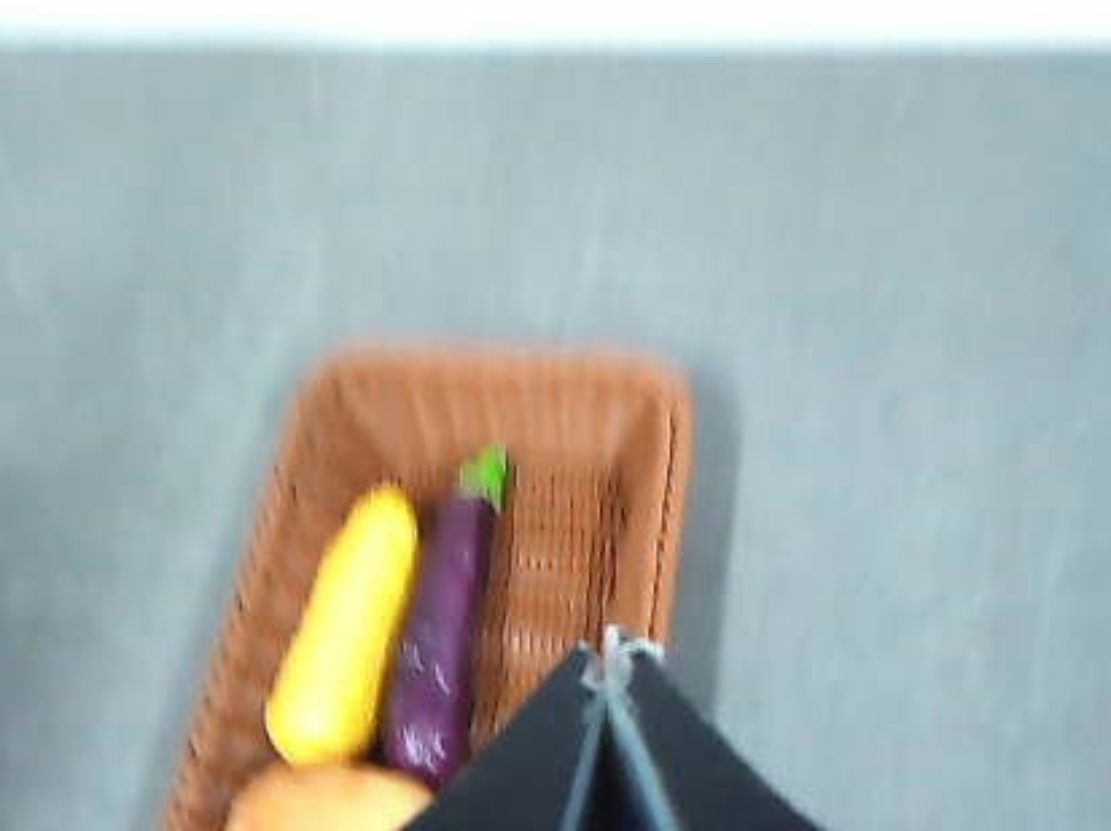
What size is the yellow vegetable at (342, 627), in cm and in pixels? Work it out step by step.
Actual size ≈ 13.2 cm
Endpoints: (310, 762), (376, 488)
Apparent size = √((376 - 310)² + (762 - 488)²) = 282 px
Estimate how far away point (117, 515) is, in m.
0.63
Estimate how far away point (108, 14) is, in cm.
82.8
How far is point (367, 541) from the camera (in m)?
0.56
